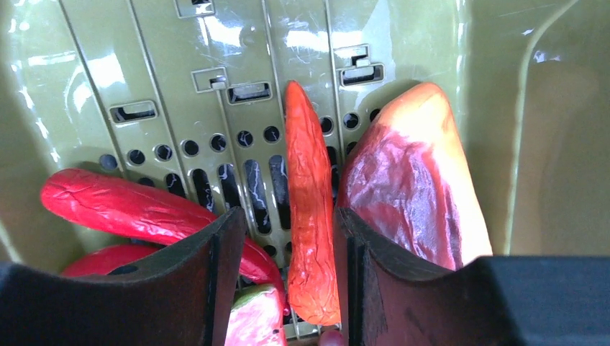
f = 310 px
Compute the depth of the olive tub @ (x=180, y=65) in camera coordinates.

6.4in.

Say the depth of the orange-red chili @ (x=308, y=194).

6.6in.

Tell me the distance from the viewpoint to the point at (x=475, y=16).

6.4in.

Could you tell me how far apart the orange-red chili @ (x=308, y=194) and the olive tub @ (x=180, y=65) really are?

3.8in.

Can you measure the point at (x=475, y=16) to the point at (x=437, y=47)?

0.9in.

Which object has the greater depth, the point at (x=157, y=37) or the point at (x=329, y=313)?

The point at (x=329, y=313).

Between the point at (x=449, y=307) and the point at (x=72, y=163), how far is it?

8.0in.

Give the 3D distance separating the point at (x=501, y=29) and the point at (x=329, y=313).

6.8in.

